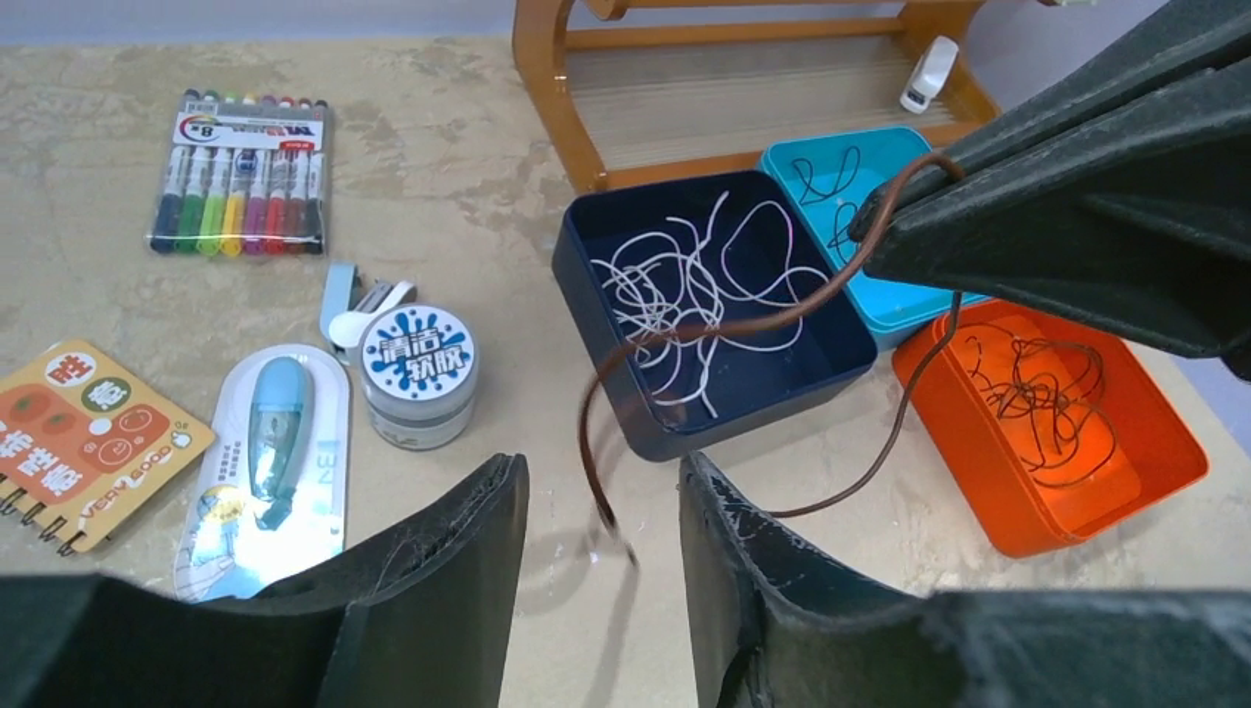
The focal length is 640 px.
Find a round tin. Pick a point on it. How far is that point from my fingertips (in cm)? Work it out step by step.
Where the fingertips would meet: at (601, 467), depth ≈ 14.8 cm
Round tin: at (419, 353), depth ≈ 34.5 cm
Ahead = object depth - fingertip depth = 34.5 - 14.8 = 19.7 cm
Right of the fingertips ≈ -11.0 cm
Down from the fingertips ≈ -2.9 cm
Straight-line distance = √(ahead² + right² + down²) = √(19.7² + (-11.0)² + (-2.9)²) = 22.7 cm
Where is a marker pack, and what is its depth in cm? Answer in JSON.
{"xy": [245, 188], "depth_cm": 42.8}
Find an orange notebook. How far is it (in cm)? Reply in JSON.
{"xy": [98, 438], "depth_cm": 33.7}
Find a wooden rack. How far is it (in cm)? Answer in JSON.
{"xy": [884, 43], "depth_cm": 74.8}
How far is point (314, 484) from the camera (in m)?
0.363
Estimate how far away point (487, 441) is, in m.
0.405
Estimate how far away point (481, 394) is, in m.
0.418
